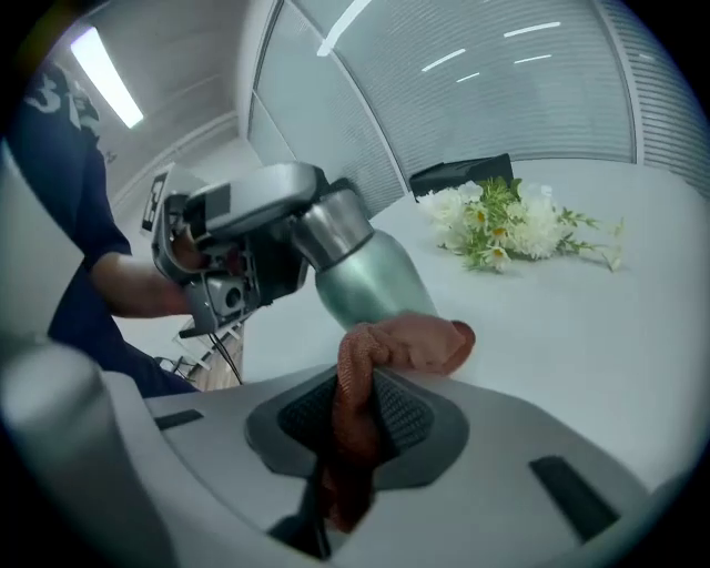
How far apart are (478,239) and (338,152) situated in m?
1.345

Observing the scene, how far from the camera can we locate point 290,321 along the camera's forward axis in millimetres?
303

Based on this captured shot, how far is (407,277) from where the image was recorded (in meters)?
0.113

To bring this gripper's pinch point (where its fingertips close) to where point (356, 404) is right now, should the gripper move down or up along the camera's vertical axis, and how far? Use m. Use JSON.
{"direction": "down", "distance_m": 0.019}

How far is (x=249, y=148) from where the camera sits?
2.003m

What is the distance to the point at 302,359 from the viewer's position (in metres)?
0.208

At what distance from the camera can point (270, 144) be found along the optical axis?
63.91 inches

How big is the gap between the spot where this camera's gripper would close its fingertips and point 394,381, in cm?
3.9

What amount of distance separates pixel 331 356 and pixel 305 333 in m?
0.078

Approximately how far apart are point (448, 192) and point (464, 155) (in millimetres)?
730

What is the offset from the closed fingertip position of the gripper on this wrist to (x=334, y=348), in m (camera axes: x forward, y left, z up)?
(0.091, 0.021, -0.030)

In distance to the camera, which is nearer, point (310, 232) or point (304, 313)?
point (310, 232)

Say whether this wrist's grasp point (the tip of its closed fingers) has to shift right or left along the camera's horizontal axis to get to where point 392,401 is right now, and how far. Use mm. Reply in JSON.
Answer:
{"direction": "right", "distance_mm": 25}

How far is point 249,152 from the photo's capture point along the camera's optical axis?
2022 mm

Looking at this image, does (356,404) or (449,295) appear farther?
(449,295)

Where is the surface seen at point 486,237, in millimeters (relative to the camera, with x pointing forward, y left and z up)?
(154, -141, 48)

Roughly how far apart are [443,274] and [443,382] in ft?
0.503

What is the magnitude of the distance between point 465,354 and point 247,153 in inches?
133.47

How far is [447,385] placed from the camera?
0.068 metres

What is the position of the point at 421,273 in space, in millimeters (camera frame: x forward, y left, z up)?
(222, -87, 12)

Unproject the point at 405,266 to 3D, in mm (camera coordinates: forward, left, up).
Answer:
(113, -33, 10)

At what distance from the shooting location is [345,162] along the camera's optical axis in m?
1.120

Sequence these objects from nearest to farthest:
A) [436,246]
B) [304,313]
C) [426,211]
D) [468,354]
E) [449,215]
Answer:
[468,354] → [449,215] → [426,211] → [436,246] → [304,313]

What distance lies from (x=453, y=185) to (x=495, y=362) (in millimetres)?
334

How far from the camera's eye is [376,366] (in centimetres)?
9.7

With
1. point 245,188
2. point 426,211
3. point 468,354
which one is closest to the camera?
point 245,188
